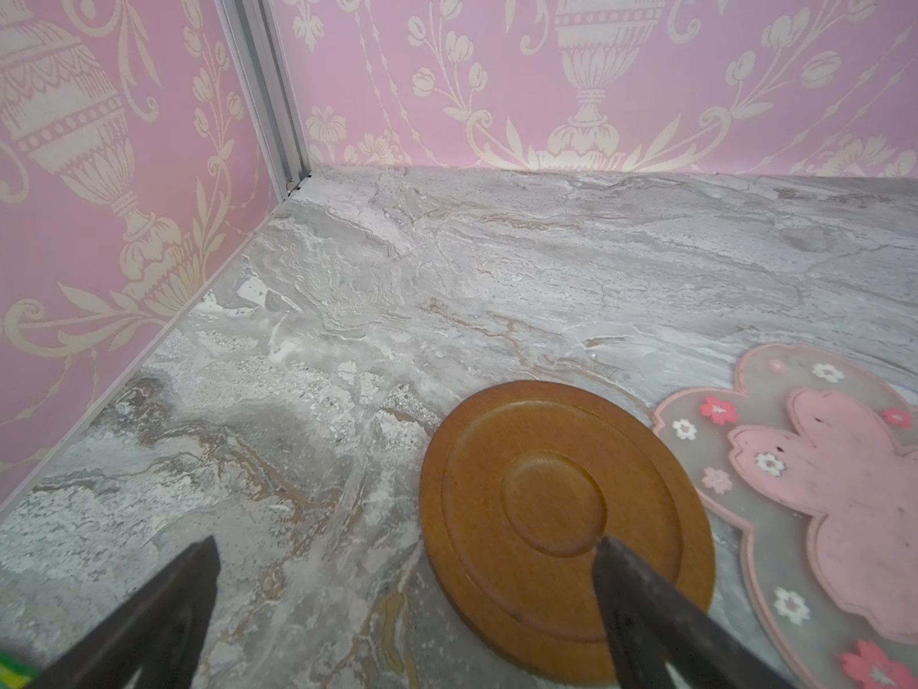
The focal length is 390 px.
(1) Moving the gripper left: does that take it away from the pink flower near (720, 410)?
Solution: yes
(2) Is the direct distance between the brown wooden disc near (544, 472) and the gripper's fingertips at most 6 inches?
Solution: yes
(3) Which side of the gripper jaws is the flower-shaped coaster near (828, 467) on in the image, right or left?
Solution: right
